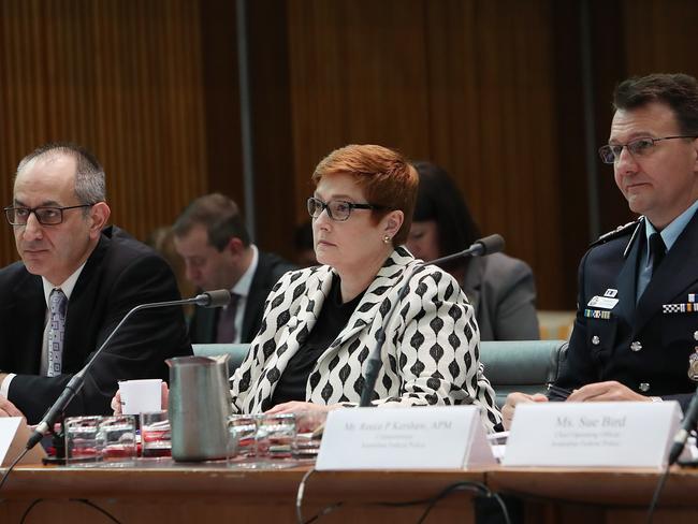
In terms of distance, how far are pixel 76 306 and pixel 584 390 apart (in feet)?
9.05

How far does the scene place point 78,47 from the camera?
1456 cm

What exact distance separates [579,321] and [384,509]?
6.76ft

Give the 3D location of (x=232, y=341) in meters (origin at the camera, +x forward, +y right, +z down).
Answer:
(12.08, -0.53, 0.36)

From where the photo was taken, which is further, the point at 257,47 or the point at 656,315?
the point at 257,47

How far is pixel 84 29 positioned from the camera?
1461cm

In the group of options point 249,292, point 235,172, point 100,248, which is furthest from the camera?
point 235,172

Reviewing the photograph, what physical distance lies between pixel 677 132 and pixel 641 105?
11 centimetres

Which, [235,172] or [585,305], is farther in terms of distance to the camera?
[235,172]

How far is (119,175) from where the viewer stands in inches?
586

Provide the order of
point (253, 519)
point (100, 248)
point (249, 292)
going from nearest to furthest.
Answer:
point (253, 519) → point (100, 248) → point (249, 292)

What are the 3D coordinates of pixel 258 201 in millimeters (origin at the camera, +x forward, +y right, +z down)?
(15633, -535, -358)

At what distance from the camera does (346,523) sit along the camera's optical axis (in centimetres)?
493

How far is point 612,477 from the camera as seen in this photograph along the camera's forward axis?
4250 millimetres

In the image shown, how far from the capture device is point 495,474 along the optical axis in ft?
14.5

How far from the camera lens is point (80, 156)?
816cm

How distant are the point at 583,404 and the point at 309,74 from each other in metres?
11.6

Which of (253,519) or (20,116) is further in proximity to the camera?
(20,116)

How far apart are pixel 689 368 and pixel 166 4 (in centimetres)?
934

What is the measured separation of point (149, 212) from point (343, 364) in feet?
27.5

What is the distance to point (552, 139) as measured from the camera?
1750cm

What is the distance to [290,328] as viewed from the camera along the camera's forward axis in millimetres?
7238

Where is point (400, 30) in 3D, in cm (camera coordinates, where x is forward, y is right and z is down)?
(1653, 32, -144)
